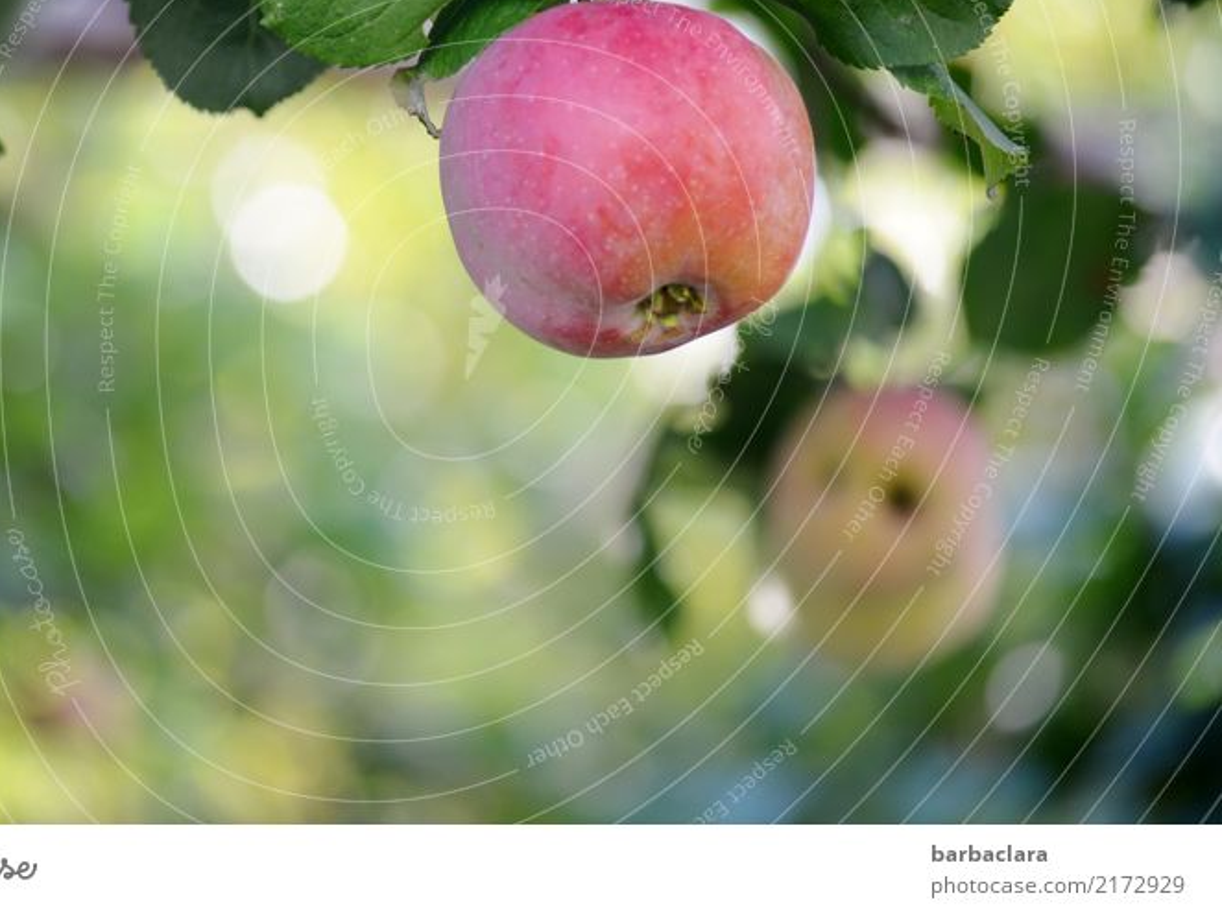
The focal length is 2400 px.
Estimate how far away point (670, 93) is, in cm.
42.0
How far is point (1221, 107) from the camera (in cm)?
76.5
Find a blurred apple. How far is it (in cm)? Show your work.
Location: (885, 526)
Edges: (877, 393), (896, 666)
Size in pixels = √((896 - 877)² + (666 - 393)²) = 274 px
True size ≈ 8.4 cm
Distance = focal length × true size / size in pixels = 2400 × 8.4 / 274 = 73.6 cm
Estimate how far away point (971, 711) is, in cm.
81.8
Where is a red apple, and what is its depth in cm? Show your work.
Location: (626, 176)
Edges: (442, 161), (811, 190)
Size in pixels = √((811 - 442)² + (190 - 161)²) = 370 px
True size ≈ 6.5 cm
Distance = focal length × true size / size in pixels = 2400 × 6.5 / 370 = 42.2 cm
